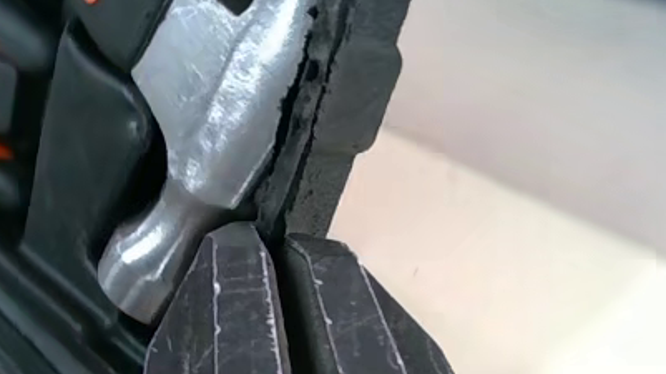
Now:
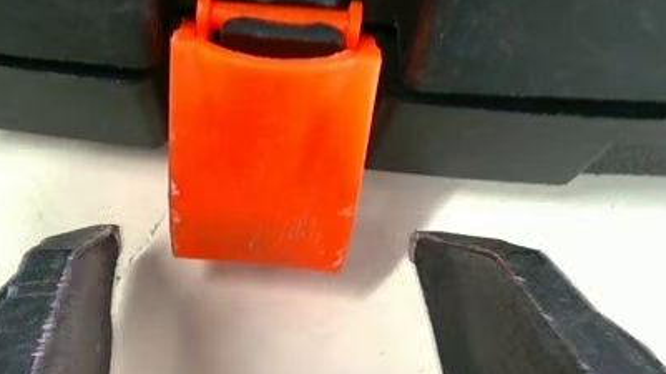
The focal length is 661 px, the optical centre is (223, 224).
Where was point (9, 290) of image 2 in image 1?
on the gripper
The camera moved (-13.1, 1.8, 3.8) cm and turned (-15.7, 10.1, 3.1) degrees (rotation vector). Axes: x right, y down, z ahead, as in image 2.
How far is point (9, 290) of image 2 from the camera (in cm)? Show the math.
Same point in image 1: it moves with the camera, so can't triangulate
Depth ~ 7.6 cm
